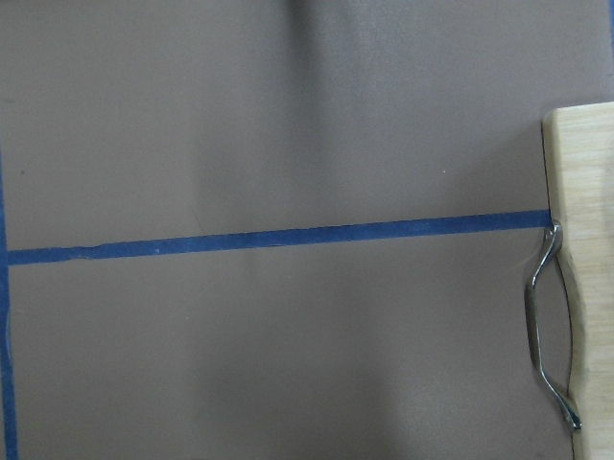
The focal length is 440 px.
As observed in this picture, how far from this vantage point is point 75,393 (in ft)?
0.97

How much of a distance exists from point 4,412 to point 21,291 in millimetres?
84

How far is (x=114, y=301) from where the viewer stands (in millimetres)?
293

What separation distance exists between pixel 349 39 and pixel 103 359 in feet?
0.86

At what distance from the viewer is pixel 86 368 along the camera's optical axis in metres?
0.29

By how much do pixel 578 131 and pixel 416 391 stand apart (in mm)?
175

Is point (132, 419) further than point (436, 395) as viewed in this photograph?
Yes

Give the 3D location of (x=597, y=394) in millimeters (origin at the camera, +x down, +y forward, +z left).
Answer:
(90, 240, -157)

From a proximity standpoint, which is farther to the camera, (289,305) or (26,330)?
(26,330)

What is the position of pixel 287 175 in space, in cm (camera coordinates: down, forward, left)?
(-3.3, 27.9, 1.3)

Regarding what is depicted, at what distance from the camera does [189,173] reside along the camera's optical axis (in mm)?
287

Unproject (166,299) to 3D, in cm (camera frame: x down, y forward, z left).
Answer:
(4.6, 28.8, 9.2)

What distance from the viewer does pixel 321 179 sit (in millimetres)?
276

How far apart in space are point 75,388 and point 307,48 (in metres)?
0.27

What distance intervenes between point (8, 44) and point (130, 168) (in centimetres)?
12.6

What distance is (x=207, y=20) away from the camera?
286mm

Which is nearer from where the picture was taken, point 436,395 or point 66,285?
point 436,395

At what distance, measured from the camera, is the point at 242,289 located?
0.28 metres

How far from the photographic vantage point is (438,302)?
267mm

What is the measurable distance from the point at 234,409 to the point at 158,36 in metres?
0.25

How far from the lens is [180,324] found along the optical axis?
0.941 ft
